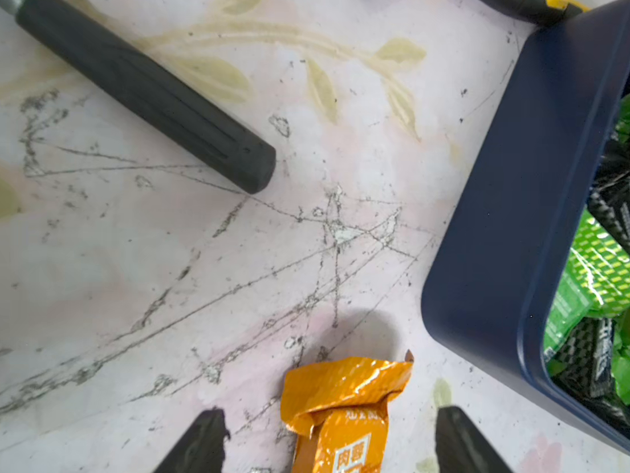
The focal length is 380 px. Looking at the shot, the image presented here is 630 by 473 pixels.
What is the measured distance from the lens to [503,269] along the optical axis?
157mm

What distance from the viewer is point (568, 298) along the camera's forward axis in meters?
0.16

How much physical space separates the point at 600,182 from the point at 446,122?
85 mm

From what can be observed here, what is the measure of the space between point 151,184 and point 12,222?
38 mm

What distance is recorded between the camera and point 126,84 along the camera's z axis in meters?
0.11

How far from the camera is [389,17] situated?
0.17m

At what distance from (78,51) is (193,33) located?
0.125 feet

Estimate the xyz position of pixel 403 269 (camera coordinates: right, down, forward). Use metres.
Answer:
(0.042, 0.014, 0.183)

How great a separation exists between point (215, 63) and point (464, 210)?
13.1 centimetres

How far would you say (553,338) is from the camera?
167 millimetres

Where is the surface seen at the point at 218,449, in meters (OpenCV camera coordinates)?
(-0.022, 0.046, 0.093)

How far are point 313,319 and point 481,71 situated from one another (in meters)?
0.15

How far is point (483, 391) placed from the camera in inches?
8.50

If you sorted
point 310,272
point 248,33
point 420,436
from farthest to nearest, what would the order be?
point 420,436
point 310,272
point 248,33

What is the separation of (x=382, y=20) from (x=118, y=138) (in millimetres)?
119

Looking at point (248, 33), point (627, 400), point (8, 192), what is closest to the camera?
point (8, 192)

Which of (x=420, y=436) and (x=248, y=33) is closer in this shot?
(x=248, y=33)

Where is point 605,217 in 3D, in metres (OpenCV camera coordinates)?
(0.143, -0.009, 0.182)

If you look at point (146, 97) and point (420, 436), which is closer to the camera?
point (146, 97)

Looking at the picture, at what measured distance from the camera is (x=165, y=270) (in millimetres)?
134

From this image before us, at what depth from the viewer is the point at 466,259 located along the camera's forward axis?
0.572 ft

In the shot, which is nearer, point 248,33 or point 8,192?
point 8,192

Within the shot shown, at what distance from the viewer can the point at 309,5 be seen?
5.88 inches
